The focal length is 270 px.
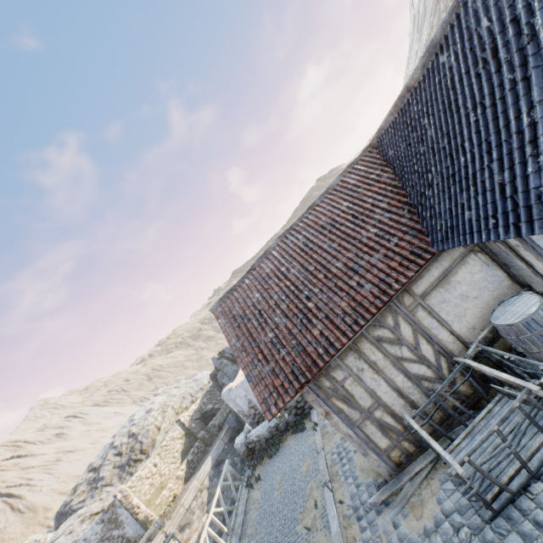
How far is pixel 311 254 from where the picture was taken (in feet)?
26.2

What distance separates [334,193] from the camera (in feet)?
29.2

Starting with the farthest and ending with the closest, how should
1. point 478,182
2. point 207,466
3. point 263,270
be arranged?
1. point 207,466
2. point 263,270
3. point 478,182

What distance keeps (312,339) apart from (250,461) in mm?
9352

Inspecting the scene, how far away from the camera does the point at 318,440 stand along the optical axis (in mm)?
9703

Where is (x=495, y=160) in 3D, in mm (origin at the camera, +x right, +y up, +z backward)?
(3377, 1673, -4102)

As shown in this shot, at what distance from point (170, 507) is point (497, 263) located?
2172 cm

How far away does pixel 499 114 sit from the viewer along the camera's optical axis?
155 inches

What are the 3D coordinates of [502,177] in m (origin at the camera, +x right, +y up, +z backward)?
(3.44, 1.39, -4.04)

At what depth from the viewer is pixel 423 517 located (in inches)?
199

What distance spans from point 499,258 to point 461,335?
1912 millimetres

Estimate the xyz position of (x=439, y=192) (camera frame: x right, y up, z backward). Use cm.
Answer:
(353, 166, -568)

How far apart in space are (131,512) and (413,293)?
21.5 meters

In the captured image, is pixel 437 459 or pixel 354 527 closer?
pixel 437 459

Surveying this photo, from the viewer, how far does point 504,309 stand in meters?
5.66

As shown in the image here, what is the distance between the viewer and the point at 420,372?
6.12 m

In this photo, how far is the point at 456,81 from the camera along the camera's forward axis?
4.70 meters

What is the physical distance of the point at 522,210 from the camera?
12.1 ft

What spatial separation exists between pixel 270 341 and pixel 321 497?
4627 mm

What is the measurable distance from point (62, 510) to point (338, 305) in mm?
33312

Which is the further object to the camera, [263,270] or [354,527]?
[263,270]

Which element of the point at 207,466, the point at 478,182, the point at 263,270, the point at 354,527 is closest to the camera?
the point at 478,182

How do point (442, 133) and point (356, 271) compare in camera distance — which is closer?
point (442, 133)
